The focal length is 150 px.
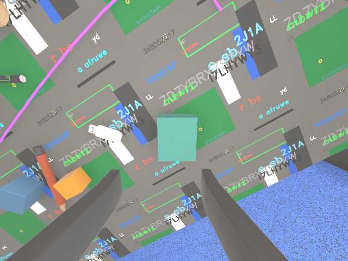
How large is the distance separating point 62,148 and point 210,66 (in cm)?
26.2

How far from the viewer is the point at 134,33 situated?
0.20 m

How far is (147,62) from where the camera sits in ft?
0.68

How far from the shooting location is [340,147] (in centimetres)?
25.3

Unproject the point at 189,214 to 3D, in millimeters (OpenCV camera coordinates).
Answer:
(30, 163, 285)

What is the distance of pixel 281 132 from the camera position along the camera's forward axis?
0.24 m

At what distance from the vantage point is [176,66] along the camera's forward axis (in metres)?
0.21

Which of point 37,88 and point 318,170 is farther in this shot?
point 318,170

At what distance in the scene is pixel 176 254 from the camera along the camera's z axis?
0.43 metres

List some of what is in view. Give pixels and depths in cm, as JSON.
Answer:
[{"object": "cube", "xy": [72, 183], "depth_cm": 22.2}, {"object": "battery", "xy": [12, 79], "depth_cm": 19.7}, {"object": "plug", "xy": [105, 132], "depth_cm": 22.3}, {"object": "marker", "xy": [49, 175], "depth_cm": 24.0}, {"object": "block", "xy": [177, 137], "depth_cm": 20.7}]

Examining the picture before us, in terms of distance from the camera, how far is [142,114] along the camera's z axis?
226mm

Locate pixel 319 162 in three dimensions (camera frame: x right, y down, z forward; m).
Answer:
(0.437, 0.095, 0.441)

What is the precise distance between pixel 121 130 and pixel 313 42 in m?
0.30

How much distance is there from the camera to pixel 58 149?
0.782 feet

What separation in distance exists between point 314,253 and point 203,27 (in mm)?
459

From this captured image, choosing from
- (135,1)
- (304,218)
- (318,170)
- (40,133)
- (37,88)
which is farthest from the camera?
(318,170)

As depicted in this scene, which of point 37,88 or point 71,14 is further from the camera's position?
point 37,88

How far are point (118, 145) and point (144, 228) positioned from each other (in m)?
0.18
